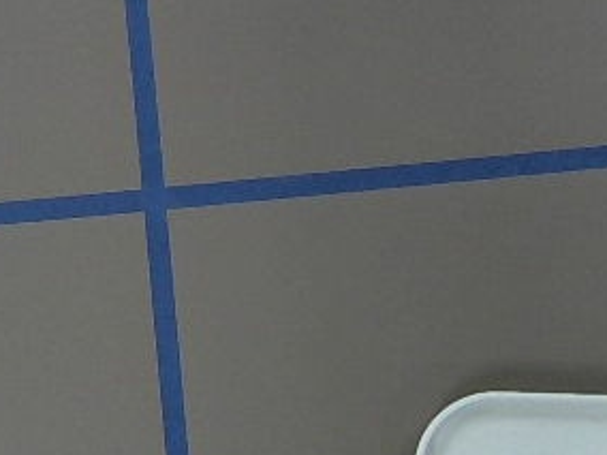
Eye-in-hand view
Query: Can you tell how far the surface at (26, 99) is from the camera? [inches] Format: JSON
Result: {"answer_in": 17.2}
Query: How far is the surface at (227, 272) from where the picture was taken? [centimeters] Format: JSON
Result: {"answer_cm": 43.8}
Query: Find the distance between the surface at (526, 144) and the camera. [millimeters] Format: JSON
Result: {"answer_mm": 448}
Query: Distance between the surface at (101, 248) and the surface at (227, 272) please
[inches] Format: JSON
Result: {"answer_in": 2.2}
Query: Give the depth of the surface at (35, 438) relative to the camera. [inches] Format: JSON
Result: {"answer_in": 16.9}
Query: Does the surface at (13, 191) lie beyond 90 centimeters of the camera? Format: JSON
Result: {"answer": false}
